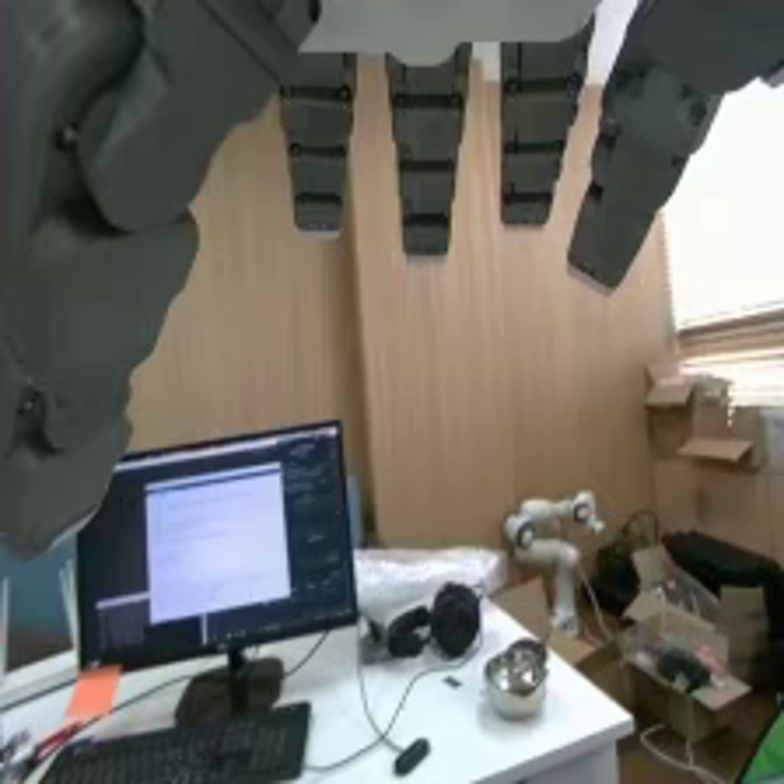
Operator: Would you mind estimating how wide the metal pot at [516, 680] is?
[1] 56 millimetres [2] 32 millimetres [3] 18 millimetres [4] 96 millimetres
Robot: 4
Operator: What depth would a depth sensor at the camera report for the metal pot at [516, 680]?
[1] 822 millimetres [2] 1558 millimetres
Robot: 1
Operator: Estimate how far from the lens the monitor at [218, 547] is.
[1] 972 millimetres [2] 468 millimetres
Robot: 1
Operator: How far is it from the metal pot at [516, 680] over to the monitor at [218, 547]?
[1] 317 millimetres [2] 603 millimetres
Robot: 2
